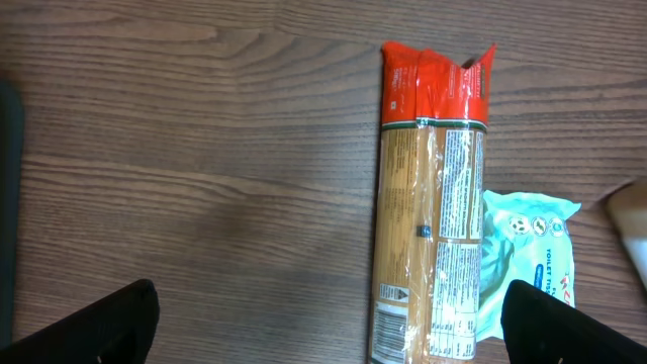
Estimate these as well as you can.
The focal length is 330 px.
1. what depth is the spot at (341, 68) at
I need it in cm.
27.4cm
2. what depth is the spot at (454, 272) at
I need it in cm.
22.7cm
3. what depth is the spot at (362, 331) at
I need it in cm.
27.2cm
